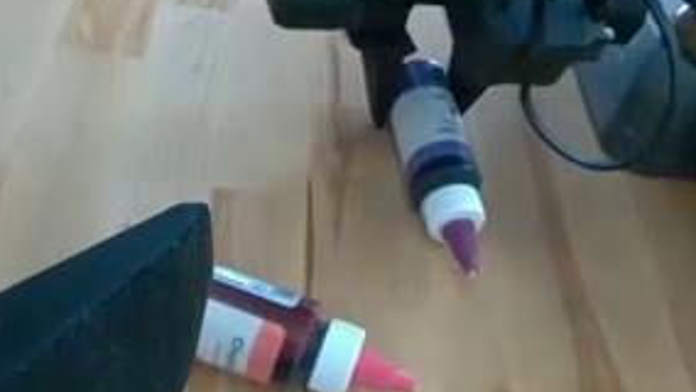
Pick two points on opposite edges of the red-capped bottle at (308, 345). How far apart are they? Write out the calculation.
Real span ≈ 2.7 cm
Opposite edges: (295, 382), (320, 311)
Apparent span = sqrt((320 - 295)^2 + (382 - 311)^2) = 75 px
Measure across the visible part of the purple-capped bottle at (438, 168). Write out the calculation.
Real span ≈ 3.1 cm
Opposite edges: (405, 178), (471, 159)
Apparent span = sqrt((471 - 405)^2 + (178 - 159)^2) = 69 px
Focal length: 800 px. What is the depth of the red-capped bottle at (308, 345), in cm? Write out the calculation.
Distance = focal length * real span / apparent span = 800 * 2.7 / 75 = 28.8 cm
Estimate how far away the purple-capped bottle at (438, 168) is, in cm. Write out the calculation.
Distance = focal length * real span / apparent span = 800 * 3.1 / 69 = 35.9 cm
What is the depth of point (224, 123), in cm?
39.7
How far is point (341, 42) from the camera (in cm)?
46.3
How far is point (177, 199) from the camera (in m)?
0.359
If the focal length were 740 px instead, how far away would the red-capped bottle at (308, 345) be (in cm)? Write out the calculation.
Distance = focal length * real span / apparent span = 740 * 2.7 / 75 = 26.6 cm
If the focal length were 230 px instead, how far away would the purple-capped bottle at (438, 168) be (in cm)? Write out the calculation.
Distance = focal length * real span / apparent span = 230 * 3.1 / 69 = 10.3 cm
